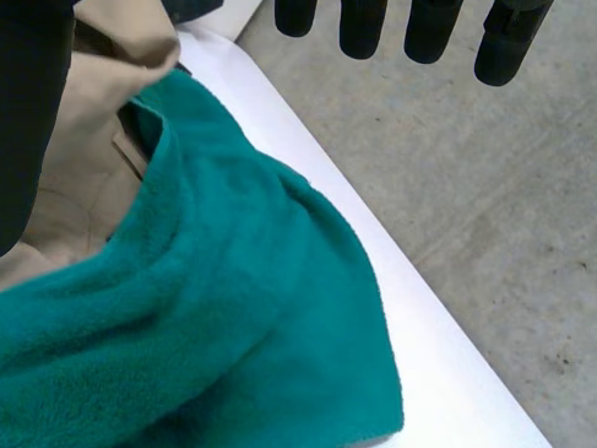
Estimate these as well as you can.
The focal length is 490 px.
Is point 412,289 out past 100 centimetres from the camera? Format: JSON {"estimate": false}
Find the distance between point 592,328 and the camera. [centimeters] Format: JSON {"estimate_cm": 58.1}
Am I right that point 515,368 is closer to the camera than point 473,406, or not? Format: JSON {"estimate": false}
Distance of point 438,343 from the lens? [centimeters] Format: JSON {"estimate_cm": 58.9}
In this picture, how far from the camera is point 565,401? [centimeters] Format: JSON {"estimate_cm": 59.3}
